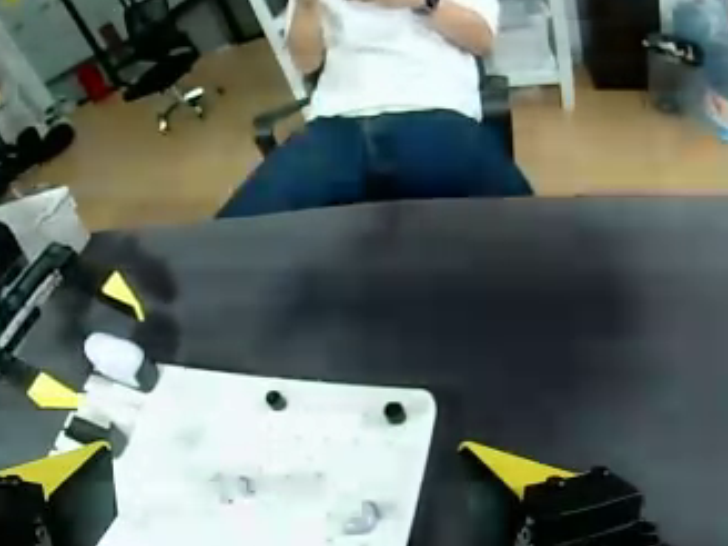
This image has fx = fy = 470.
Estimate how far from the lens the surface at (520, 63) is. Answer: 72.2 in
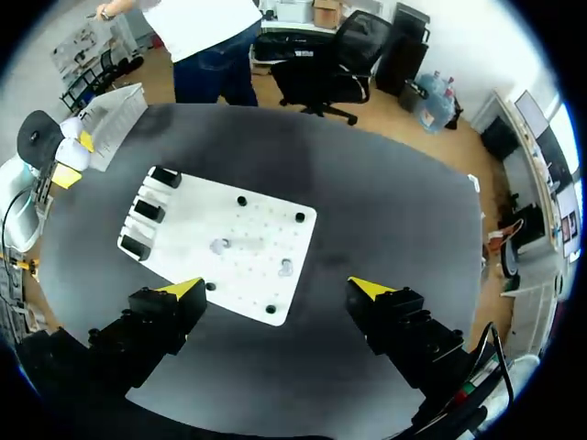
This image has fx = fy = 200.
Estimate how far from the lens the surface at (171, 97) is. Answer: 60.3 in
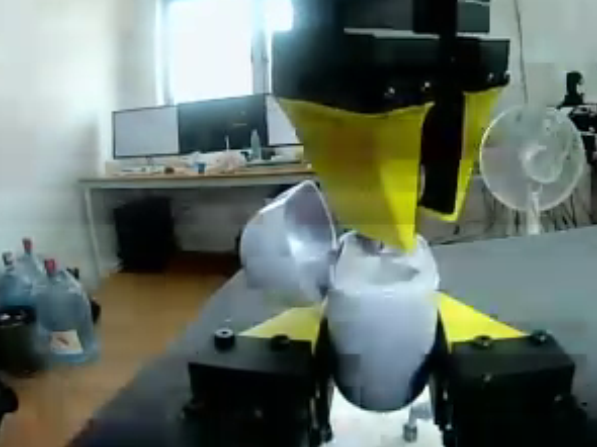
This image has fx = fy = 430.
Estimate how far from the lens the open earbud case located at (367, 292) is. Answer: 3.7 in
